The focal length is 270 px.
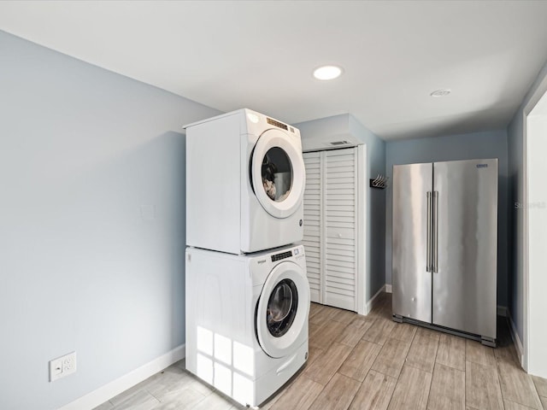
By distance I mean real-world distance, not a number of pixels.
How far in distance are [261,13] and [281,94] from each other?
3.09ft

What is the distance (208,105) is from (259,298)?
1.74 m

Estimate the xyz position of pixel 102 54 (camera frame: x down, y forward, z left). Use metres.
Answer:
(-0.88, 1.60, 1.00)

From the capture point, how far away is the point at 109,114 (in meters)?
1.80

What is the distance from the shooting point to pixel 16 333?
142cm

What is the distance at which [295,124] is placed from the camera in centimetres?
296

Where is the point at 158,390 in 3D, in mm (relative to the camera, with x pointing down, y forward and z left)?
(1264, 1851, 781)

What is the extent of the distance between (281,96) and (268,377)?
6.68ft

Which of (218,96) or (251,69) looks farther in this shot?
(218,96)

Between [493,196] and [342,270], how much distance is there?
1.63 metres

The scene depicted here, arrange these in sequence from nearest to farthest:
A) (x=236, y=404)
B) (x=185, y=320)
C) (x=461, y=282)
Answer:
(x=236, y=404)
(x=185, y=320)
(x=461, y=282)

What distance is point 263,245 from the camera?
176 centimetres

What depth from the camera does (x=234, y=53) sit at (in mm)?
1567

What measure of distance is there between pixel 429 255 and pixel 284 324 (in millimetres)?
1655

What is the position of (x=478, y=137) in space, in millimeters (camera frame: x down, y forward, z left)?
(-831, 3330, -2504)

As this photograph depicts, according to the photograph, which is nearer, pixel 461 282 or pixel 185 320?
pixel 185 320

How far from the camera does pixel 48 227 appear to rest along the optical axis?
1.53 metres

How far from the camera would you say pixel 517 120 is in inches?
97.2

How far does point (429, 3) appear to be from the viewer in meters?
1.16

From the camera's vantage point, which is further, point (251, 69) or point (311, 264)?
point (311, 264)

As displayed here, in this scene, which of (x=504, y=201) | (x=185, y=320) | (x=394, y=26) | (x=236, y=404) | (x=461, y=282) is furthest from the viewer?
(x=504, y=201)

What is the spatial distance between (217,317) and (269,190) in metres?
0.92

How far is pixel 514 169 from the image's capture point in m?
2.62
